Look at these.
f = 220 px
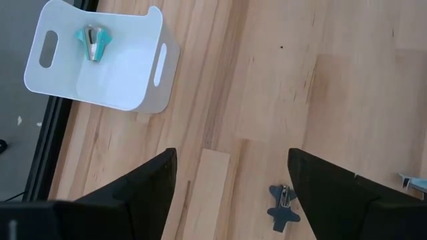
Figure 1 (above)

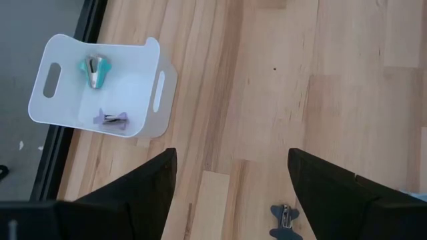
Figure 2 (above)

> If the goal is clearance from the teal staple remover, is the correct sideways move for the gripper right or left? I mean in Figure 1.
right
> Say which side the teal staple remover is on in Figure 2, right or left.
left
